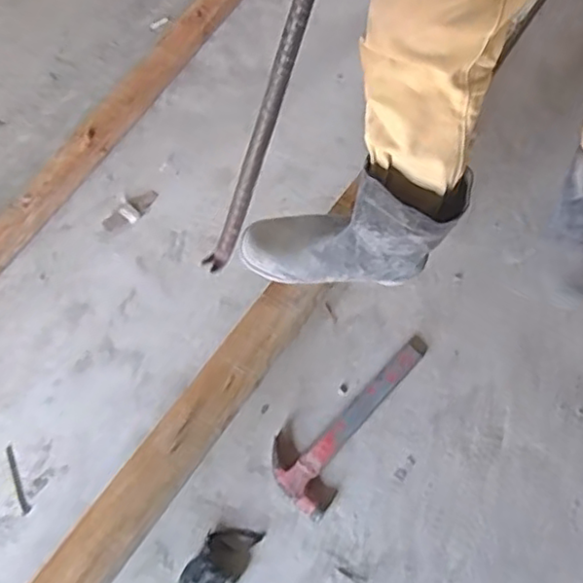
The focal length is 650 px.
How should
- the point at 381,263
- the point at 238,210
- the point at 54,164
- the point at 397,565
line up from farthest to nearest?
the point at 54,164 > the point at 397,565 > the point at 381,263 > the point at 238,210

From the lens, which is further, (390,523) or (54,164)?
(54,164)

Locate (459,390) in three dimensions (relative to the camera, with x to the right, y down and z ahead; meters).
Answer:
(0.267, 0.147, 1.040)

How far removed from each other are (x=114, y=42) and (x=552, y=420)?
3.377ft

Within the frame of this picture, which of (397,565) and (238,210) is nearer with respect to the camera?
(238,210)

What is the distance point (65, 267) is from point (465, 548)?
2.502 ft

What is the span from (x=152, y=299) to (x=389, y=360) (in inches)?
15.75

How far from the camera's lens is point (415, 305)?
3.508 ft

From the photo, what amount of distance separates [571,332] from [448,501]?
318 mm

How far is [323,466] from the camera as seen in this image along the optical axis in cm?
102.0

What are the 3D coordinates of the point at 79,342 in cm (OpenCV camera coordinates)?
(-32.7, 6.6, 113.2)

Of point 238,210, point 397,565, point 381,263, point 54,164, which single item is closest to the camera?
point 238,210

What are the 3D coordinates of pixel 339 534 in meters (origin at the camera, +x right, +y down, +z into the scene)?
(0.076, 0.329, 1.007)

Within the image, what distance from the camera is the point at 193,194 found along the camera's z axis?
1.180 metres

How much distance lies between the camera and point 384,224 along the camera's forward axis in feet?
2.607

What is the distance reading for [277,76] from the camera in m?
0.678

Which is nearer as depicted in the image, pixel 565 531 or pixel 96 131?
pixel 565 531

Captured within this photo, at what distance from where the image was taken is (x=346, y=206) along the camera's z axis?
996mm

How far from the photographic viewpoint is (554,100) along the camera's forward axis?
110.5cm

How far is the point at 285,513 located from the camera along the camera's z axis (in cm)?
102.4

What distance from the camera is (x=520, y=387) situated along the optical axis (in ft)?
3.363

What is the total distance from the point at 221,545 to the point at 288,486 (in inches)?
4.70

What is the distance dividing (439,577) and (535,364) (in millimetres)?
327
